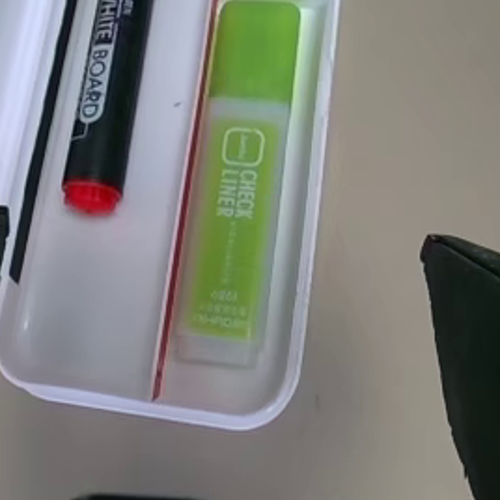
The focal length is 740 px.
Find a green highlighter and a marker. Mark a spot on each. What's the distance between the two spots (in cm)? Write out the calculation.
Green highlighter: pixel (250, 86), depth ≈ 22.3 cm
Marker: pixel (97, 159), depth ≈ 21.9 cm
Gap in the image plane ≈ 5.1 cm
Depth gap = 22.3 - 21.9 = 0.4 cm
Total distance = sqrt(gap in the image plane^2 + depth gap^2) = sqrt(5.1^2 + 0.4^2) = 5.1 cm
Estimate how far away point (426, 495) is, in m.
0.190
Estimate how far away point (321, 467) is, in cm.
19.6
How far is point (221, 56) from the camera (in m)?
0.228
